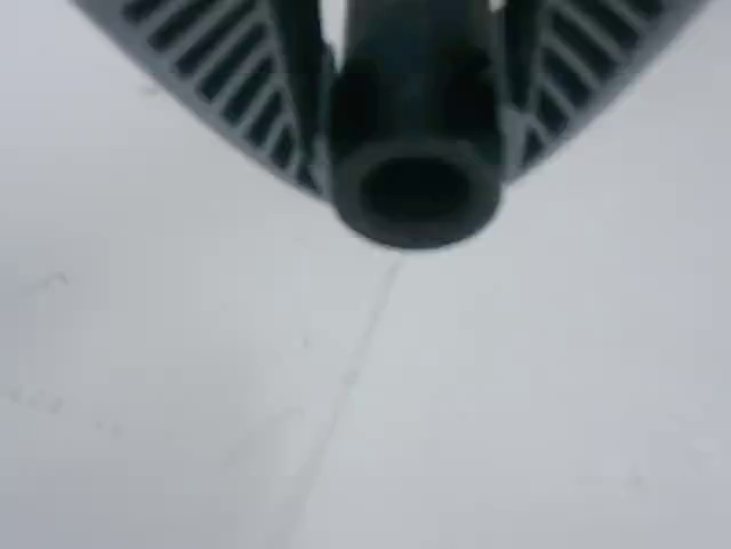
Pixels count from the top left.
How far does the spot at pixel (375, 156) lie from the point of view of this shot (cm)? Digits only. 7.3
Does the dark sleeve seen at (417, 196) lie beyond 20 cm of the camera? no
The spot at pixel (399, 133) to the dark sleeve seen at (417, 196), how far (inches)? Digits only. 0.6
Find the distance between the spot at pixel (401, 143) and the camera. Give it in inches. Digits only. 2.8
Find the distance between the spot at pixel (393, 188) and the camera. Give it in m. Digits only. 0.085
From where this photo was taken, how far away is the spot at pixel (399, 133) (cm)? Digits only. 7.1
